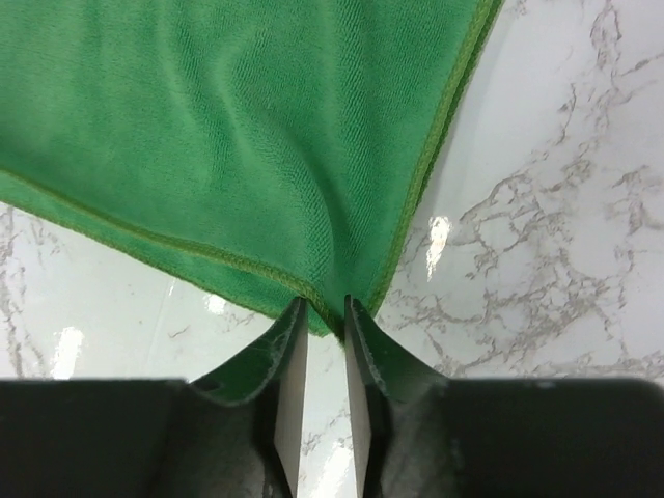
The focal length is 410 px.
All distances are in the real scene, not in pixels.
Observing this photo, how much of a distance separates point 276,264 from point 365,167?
58mm

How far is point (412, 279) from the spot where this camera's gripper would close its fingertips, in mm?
60

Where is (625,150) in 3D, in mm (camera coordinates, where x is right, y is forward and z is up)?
(124, 168, 42)

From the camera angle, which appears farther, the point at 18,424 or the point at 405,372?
the point at 405,372

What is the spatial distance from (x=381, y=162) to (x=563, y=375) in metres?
0.132

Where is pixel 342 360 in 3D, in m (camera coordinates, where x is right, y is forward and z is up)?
(0.006, 0.205, -0.056)

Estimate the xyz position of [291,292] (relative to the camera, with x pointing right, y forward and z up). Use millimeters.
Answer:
(-18, 189, -20)

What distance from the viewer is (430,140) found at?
0.570 ft

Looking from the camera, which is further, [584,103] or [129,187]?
[129,187]

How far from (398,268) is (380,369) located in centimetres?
11.3

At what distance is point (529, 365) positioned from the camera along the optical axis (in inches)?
7.53

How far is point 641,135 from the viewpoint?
0.546 ft

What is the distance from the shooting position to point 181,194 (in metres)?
0.193

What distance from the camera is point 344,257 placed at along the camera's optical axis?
18.2 centimetres

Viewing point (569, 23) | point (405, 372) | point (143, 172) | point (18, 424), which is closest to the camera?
point (18, 424)

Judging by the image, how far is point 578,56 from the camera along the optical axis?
6.48 inches

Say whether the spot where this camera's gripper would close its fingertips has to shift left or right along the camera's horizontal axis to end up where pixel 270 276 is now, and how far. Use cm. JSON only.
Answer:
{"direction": "left", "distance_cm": 2.5}

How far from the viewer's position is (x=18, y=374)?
240 mm

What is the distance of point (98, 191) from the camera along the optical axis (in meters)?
0.200

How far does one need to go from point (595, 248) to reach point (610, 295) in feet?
0.075

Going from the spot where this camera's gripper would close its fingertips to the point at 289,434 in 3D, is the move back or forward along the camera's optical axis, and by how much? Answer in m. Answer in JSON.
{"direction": "back", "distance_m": 0.071}

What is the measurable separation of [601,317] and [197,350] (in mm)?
199

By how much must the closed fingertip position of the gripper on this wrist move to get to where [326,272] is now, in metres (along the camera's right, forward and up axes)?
(0.000, 0.022, 0.011)

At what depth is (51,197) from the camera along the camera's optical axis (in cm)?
20.3

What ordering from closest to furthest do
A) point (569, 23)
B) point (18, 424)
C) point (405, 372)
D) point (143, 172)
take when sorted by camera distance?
point (18, 424) → point (405, 372) → point (569, 23) → point (143, 172)

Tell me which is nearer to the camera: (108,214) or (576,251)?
(576,251)

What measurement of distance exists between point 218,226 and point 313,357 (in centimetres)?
8.1
